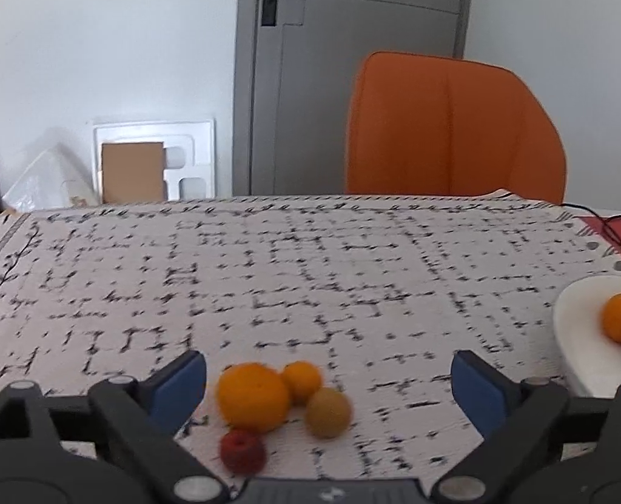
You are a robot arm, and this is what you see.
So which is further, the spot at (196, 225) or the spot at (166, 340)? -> spot at (196, 225)
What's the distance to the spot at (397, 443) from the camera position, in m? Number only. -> 0.226
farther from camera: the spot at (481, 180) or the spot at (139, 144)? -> spot at (139, 144)
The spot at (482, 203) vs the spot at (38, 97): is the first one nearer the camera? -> Yes
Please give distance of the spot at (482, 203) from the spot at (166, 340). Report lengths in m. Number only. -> 0.411
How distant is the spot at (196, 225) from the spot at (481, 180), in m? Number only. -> 0.593
